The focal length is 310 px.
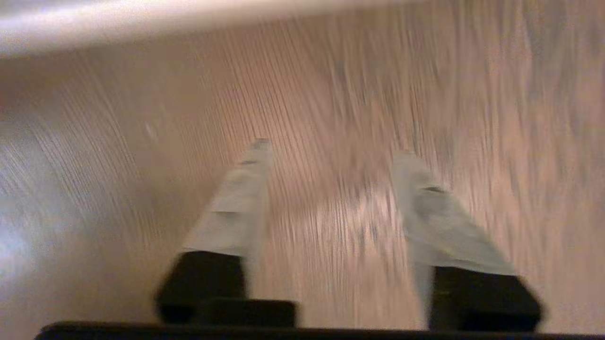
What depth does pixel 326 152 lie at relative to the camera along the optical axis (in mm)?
364

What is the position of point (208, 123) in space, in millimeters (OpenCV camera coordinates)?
(-113, -56, 359)

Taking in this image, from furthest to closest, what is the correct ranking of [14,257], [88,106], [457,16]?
[14,257]
[88,106]
[457,16]

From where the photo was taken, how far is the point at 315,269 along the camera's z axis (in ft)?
1.516

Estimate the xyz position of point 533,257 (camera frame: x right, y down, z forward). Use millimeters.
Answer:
(321, 120, 420)

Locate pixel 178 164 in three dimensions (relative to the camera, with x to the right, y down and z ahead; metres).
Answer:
(-0.161, -0.009, 0.390)

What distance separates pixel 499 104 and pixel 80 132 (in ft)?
1.616

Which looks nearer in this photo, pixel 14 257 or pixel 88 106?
pixel 88 106

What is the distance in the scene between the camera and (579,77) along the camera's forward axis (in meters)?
0.299

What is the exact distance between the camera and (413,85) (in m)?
0.317

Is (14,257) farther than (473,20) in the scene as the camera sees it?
Yes

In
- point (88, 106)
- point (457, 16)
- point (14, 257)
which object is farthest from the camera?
point (14, 257)

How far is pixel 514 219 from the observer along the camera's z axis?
39.0 centimetres

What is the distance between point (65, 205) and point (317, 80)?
411 mm

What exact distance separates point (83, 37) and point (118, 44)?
0.038 metres

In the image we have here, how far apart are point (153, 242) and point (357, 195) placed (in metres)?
0.318

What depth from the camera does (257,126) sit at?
355 mm

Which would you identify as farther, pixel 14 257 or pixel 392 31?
pixel 14 257

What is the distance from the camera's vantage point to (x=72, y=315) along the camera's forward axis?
1.873 ft

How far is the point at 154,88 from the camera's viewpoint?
1.124 ft

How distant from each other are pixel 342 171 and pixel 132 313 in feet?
1.587

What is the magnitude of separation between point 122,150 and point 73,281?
31.3cm

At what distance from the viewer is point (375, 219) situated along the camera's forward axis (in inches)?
15.99
